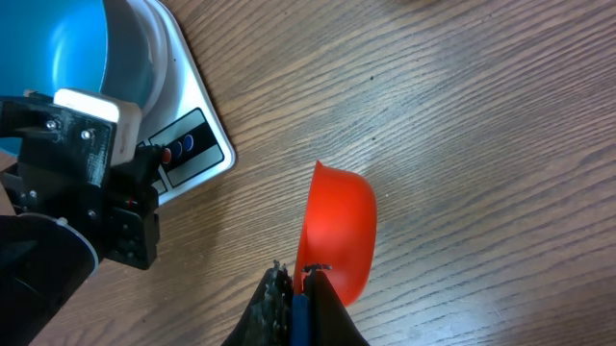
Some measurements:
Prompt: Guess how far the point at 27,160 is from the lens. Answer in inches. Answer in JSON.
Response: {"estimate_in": 7.4}

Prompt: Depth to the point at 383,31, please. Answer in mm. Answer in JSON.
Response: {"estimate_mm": 261}

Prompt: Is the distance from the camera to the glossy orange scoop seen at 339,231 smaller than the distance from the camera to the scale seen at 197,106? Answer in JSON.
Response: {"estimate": true}

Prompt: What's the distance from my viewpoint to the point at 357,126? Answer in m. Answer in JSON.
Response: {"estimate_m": 0.270}

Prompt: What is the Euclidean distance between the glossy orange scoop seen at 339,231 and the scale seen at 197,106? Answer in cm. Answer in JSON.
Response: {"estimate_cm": 22.0}

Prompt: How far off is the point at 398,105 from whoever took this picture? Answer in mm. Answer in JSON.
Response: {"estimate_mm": 260}

